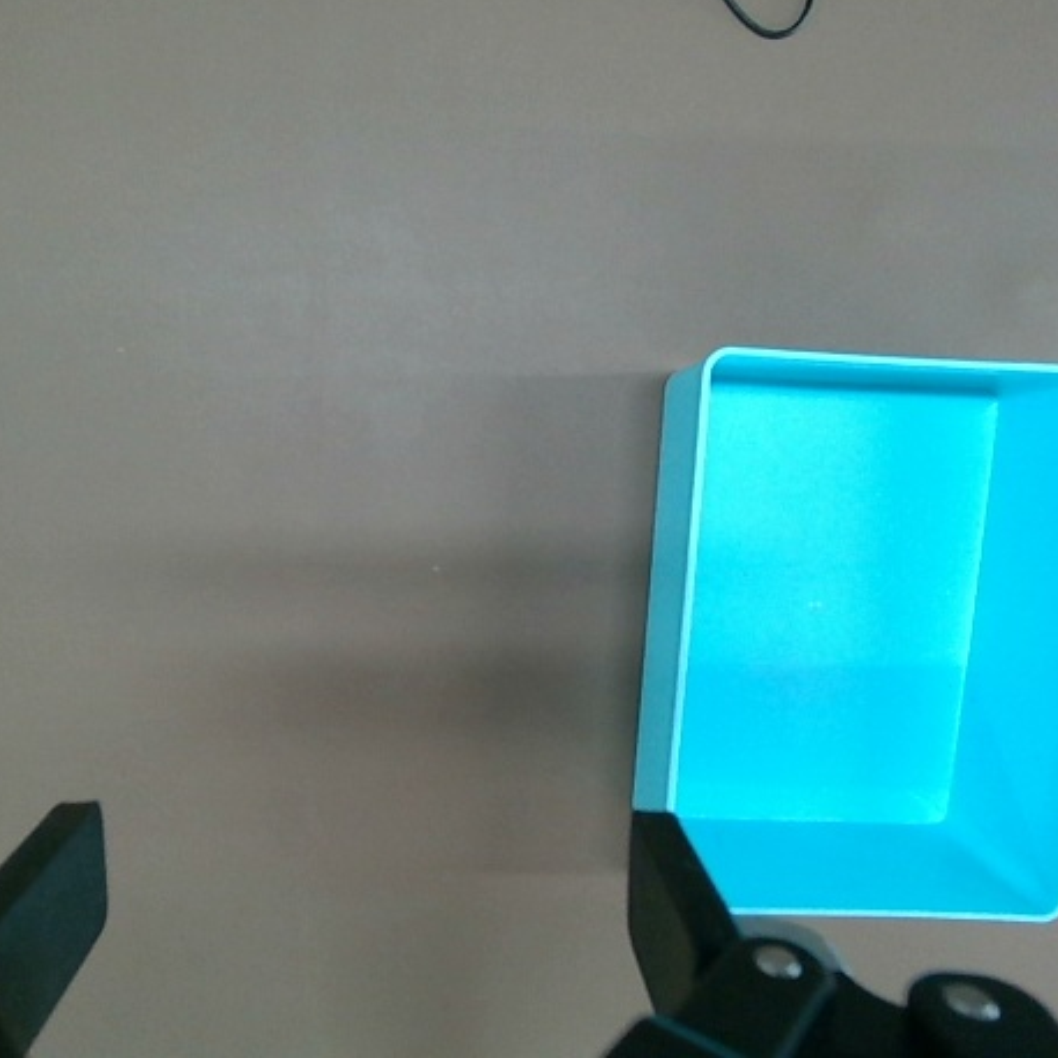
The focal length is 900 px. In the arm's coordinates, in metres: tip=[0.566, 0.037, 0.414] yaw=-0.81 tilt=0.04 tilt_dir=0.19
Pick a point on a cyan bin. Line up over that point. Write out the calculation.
Cyan bin: at (672, 616)
Going straight down, the gripper lands at: (398, 544)
Offset right in the picture ≈ 0.159 m
Offset up in the picture ≈ -0.036 m
Picture right, in the arm's axes = (cos(yaw), sin(yaw)) = (cos(-0.81), sin(-0.81)) = (0.689, -0.724)
Picture up, in the arm's axes = (-sin(yaw), cos(yaw)) = (0.724, 0.689)
Move = offset right × picture right + offset up × picture up = 0.159 × (0.689, -0.724) + (-0.036) × (0.724, 0.689) = (0.083, -0.140) m
New position = tip + move = (0.566, 0.037) + (0.083, -0.140) = (0.649, -0.103) m
Distance to move = √(0.083² + (-0.140)²) = 0.163 m
Already lined up (within 0.02 m)? 0.163 ≥ 0.02, so no
